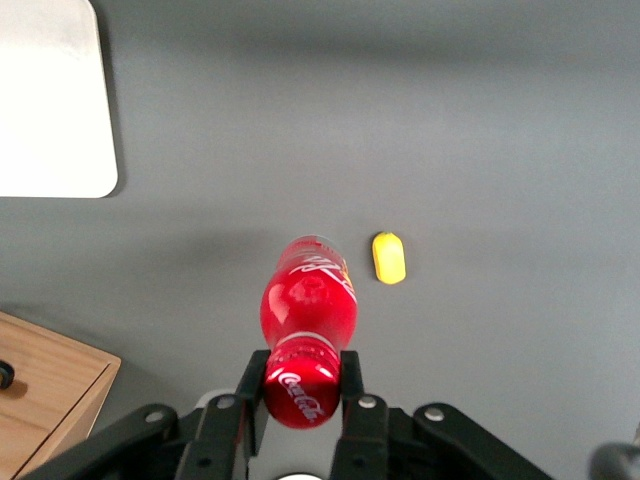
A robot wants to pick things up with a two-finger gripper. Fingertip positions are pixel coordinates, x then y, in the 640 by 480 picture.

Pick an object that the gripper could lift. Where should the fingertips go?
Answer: [[366, 258], [406, 251]]

